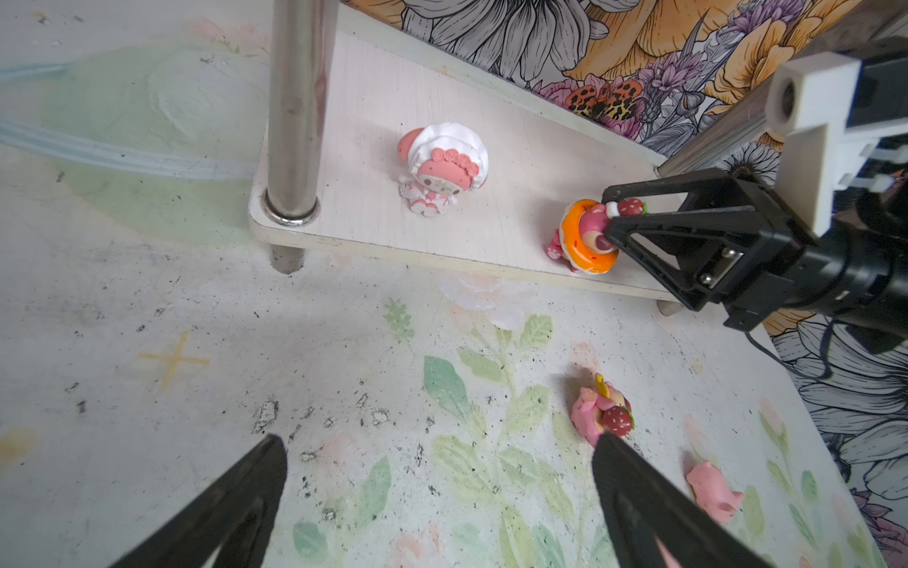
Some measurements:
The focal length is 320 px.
How much lateral travel brings the tool tip in line with the orange-rimmed toy?
(A) 11.2 cm to the right
(B) 11.2 cm to the left
Answer: (A) 11.2 cm to the right
Which side would I find the red strawberry at (x=616, y=417) on relative to my fingers, left or right?
(A) left
(B) right
Answer: (B) right
Along the gripper's axis, how far is the yellow cross ahead of the jaws?
(A) 8.6 cm
(B) 5.9 cm
Answer: (A) 8.6 cm
What's the lateral misalignment of the yellow cross relative to the jaws?
(A) 15.3 cm to the right
(B) 15.3 cm to the left
Answer: (B) 15.3 cm to the left
How far in front of the end effector tip, along its axis, is the red strawberry at (x=616, y=417)?
(A) 22.3 cm
(B) 11.7 cm
Answer: (B) 11.7 cm
If the gripper moves 30 cm in the direction it points, is it still short of the orange-rimmed toy, or not?
(A) No
(B) Yes
Answer: (A) No
